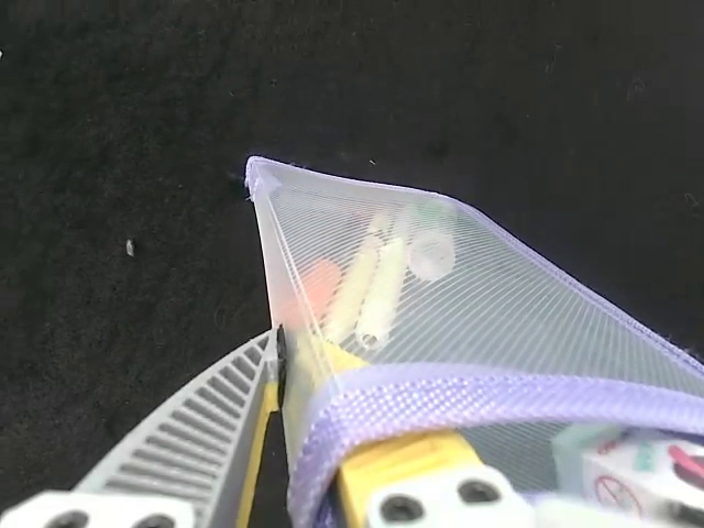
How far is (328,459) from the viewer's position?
0.299 feet

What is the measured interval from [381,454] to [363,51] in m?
0.254

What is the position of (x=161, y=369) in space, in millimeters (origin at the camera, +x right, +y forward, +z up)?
(-93, 261, -58)

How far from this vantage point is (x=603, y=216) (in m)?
0.319

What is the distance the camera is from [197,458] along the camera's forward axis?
3.54 inches

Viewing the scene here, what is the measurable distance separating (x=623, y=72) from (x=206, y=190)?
27.5 centimetres

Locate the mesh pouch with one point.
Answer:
(472,319)

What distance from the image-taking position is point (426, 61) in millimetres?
298

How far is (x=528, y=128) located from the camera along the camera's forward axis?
12.22 inches

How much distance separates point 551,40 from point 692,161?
0.127 metres

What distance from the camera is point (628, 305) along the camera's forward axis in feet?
1.050

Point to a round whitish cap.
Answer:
(432, 250)

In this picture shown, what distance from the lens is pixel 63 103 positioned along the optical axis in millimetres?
257

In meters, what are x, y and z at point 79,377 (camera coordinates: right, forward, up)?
(-0.131, 0.253, -0.061)

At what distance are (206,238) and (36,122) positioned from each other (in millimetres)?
101

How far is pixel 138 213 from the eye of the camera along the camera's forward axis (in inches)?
10.31
